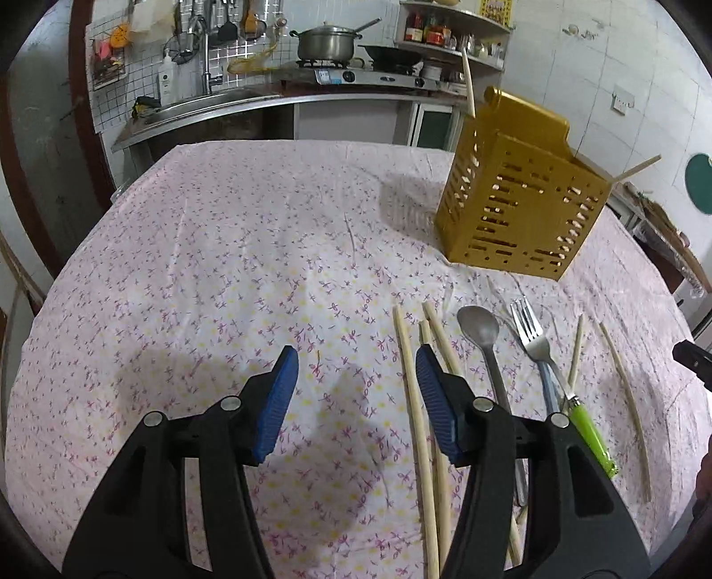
- spatial distance the spot at pixel (340, 360) to the spot at pixel (519, 291) (centimeters): 18.6
- the spot at pixel (439, 510) camera depth (centimeters): 10.9
- the spot at pixel (446, 380) observed depth (centimeters): 8.7
- larger camera distance the spot at pixel (190, 487) or the spot at pixel (519, 291): spot at pixel (519, 291)
- depth of the spot at pixel (193, 422) (centimeters): 6.8
- the spot at pixel (180, 389) distance from lens (centimeters): 14.1
- distance camera to the spot at pixel (340, 360) (centimeters): 17.1
